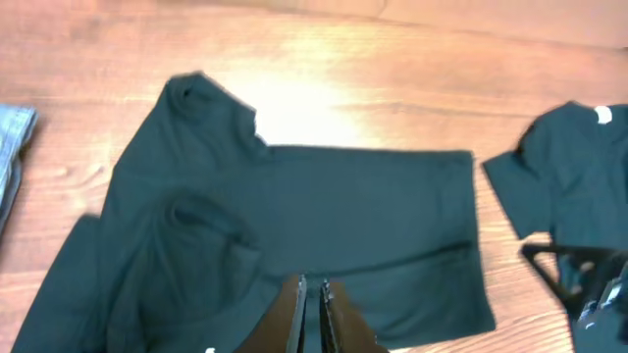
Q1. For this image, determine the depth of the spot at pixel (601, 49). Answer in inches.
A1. ~29.3 in.

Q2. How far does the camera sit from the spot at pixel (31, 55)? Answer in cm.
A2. ~40.0 cm.

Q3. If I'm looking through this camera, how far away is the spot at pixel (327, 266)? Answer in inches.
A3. ~18.2 in.

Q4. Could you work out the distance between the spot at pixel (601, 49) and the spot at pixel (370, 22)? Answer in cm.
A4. ~60.5 cm.

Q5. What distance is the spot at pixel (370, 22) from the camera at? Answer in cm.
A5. ~56.1 cm.

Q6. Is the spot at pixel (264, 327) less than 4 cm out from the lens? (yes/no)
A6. No.

